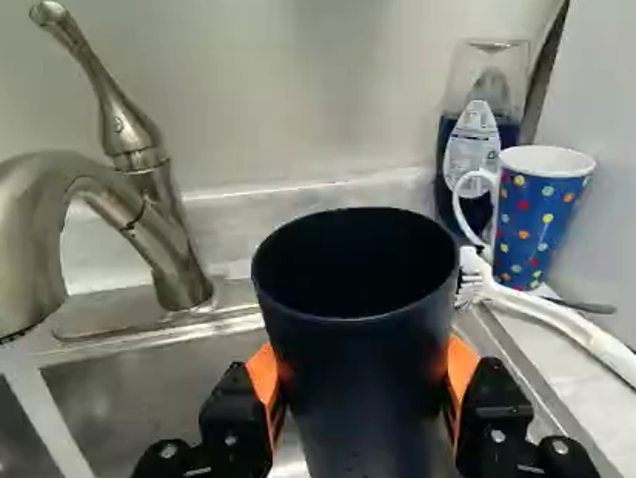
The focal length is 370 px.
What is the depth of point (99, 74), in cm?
26.7
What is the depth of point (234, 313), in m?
0.388
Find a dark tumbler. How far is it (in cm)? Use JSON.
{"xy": [354, 286], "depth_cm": 17.7}
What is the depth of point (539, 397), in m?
0.310
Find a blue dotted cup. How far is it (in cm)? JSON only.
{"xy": [542, 179], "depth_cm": 33.6}
